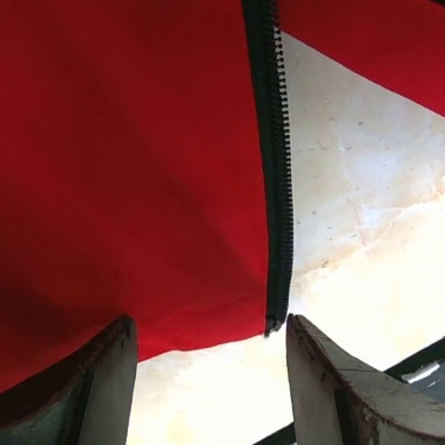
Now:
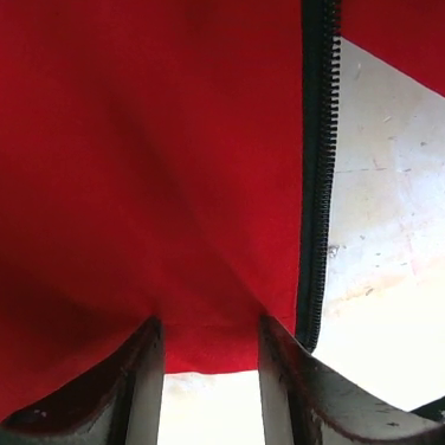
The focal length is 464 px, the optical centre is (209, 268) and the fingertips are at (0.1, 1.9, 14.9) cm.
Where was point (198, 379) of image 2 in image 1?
[173, 360]
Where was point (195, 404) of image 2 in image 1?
[173, 386]
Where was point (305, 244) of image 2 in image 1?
[272, 229]
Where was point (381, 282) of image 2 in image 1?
[335, 254]
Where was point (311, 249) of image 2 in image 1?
[278, 233]
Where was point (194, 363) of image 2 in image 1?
[174, 343]
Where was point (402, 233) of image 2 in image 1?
[350, 207]
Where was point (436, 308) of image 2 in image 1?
[386, 276]
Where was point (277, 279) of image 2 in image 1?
[247, 263]
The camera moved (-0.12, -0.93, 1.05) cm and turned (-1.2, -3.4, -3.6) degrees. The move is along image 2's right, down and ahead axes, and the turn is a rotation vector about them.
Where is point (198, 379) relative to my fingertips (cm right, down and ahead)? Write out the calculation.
In image 1: (173, 360)
Lens distortion: small
Without the rotation = (173, 360) rotated by (1.2, 3.4, 3.6) degrees = (195, 348)
Parallax in y = 348 - 379 = -31 px
Pixels from centre = 348 - 268 = 80 px
Depth = (focal length × move down - pixels from centre × move ahead) / parallax = (464 × (-0.93) - 80 × 1.05) / (-31) = (-431.52 - 84) / (-31) = -515.52 / (-31) = 16.6 cm
Right of the camera = (x - centre x) × depth / focal length = (198 - 209) × 16.6 / 464 = -0.4 cm
Down from the camera = (y - centre y) × depth / focal length = (379 - 268) × 16.6 / 464 = 4.0 cm
From the fingertips = (right, down, depth) - fingertips = (-0.4, 4.0, 16.6) - (0.1, 1.9, 14.9) = (-0.5, 2.1, 1.7) cm
Between the fingers? no
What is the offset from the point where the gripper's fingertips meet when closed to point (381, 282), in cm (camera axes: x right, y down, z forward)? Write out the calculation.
In image 1: (335, 254)
Lens distortion: small
Without the rotation = (335, 254) rotated by (1.2, 3.4, 3.6) degrees = (366, 253)
Parallax in y = 253 - 282 = -29 px
Pixels from centre = 253 - 268 = -15 px
Depth = (focal length × move down - pixels from centre × move ahead) / parallax = (464 × (-0.93) - (-15) × 1.05) / (-29) = (-431.52 - (-15.75)) / (-29) = -415.77 / (-29) = 14.3 cm
Right of the camera = (x - centre x) × depth / focal length = (381 - 209) × 14.3 / 464 = 5.3 cm
Down from the camera = (y - centre y) × depth / focal length = (282 - 268) × 14.3 / 464 = 0.4 cm
From the fingertips = (right, down, depth) - fingertips = (5.3, 0.4, 14.3) - (0.1, 1.9, 14.9) = (5.2, -1.5, -0.6) cm
Between the fingers? no
